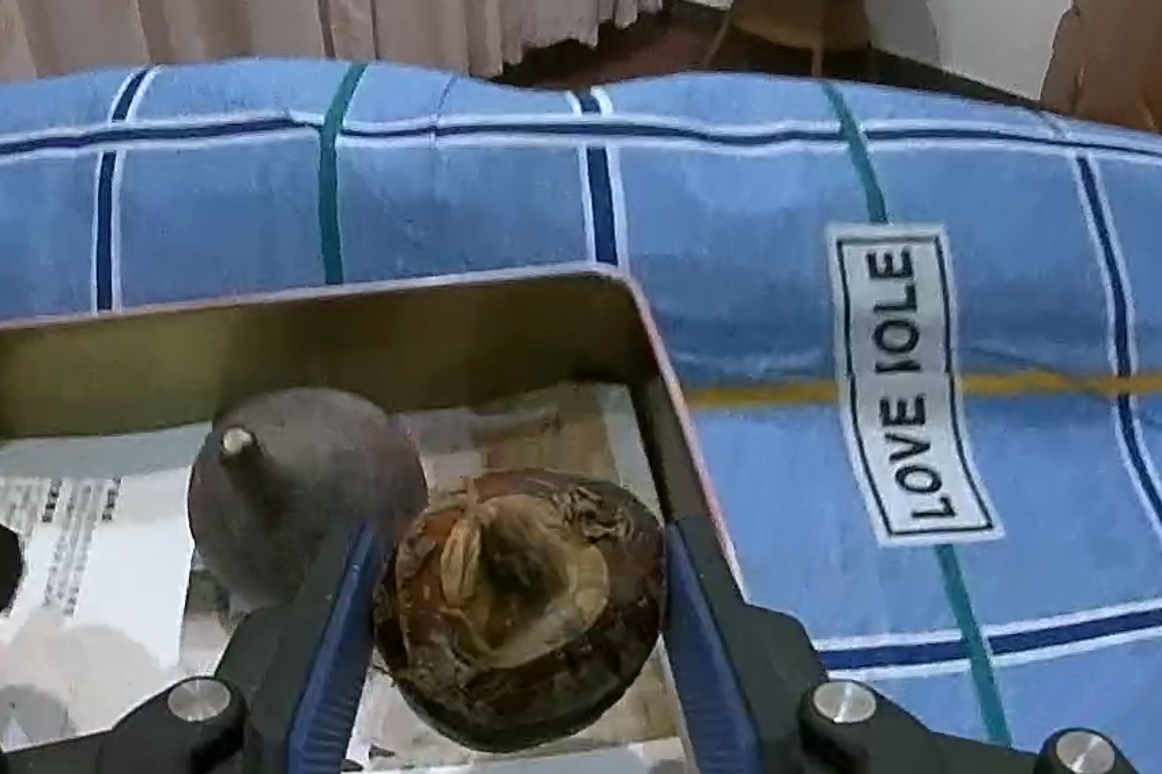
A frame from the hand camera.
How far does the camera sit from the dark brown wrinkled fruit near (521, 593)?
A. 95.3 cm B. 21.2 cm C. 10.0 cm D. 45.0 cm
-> C
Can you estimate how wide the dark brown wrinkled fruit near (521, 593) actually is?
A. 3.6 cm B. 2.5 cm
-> A
